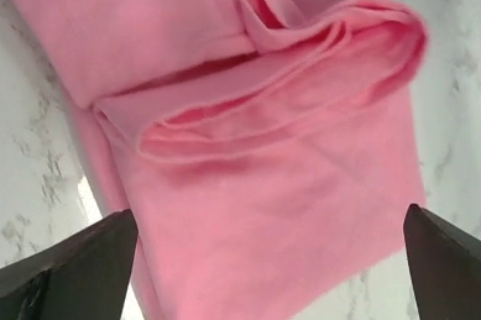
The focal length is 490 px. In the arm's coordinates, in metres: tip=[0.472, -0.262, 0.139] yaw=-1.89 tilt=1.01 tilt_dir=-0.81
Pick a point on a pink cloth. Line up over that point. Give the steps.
Pink cloth: at (193, 1)
Spot straight below the gripper: (139, 194)
Gap right in the picture ≈ 0.033 m
Gap up in the picture ≈ 0.098 m
Picture right, in the arm's axes = (cos(yaw), sin(yaw)) = (cos(-1.89), sin(-1.89)) = (-0.314, -0.949)
Picture up, in the arm's axes = (-sin(yaw), cos(yaw)) = (0.949, -0.314)
Move = gap right × picture right + gap up × picture up = 0.033 × (-0.314, -0.949) + 0.098 × (0.949, -0.314) = (0.083, -0.062) m
Target = tip + move = (0.472, -0.262) + (0.083, -0.062) = (0.555, -0.324) m
Length of the move = √(0.083² + (-0.062)²) = 0.104 m
Lined up before the move (within 0.02 m)? 0.104 ≥ 0.02, so no
